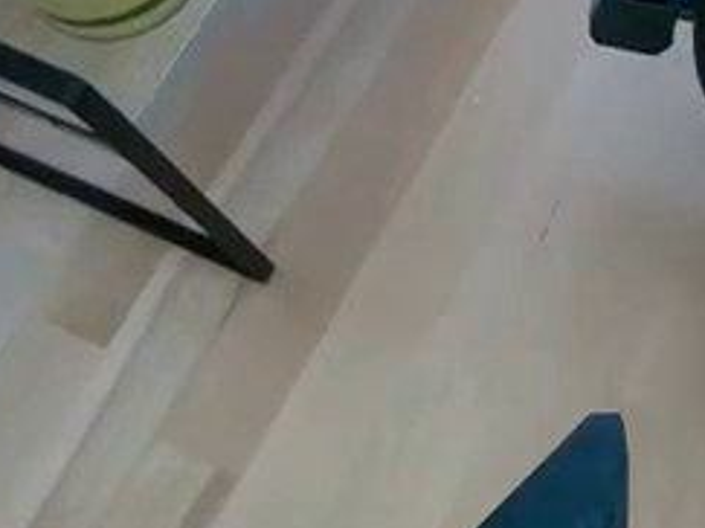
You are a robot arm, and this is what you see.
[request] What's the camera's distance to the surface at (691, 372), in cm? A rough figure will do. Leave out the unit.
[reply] 42
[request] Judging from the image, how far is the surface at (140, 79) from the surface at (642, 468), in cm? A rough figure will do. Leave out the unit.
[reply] 26
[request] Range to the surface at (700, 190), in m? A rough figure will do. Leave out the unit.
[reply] 0.45
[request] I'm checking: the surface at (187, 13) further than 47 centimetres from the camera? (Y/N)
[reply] N
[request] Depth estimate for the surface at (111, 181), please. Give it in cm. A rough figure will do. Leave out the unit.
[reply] 53
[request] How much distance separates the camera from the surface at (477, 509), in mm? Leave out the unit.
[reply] 422
